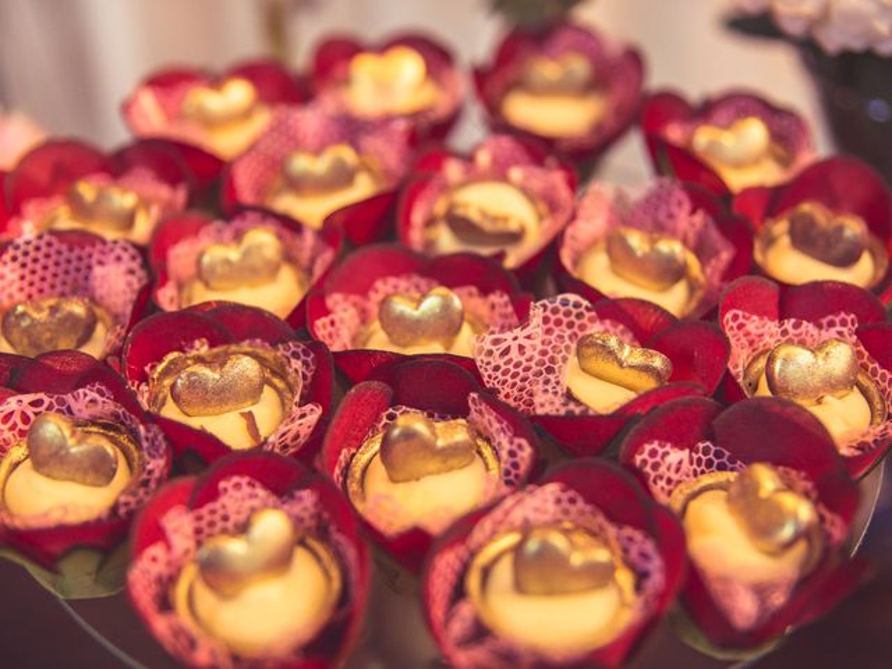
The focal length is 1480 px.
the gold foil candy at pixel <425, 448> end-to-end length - 22 mm
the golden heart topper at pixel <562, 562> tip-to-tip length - 22 mm
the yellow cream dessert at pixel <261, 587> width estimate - 37 mm
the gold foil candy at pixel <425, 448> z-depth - 344 mm
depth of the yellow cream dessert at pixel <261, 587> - 328 mm
